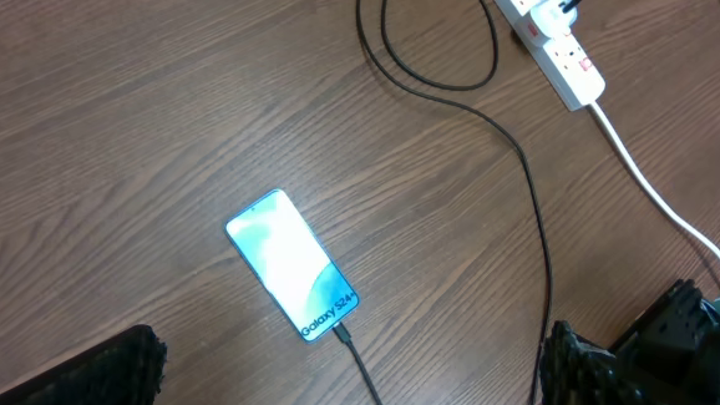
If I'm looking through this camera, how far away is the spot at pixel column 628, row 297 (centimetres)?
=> 55.5
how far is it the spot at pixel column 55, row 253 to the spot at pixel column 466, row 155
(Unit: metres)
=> 0.472
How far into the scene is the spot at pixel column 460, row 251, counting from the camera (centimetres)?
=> 50.2
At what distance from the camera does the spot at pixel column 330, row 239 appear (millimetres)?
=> 464
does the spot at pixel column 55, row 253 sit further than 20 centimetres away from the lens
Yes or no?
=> yes
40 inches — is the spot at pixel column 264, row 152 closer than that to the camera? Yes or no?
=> yes
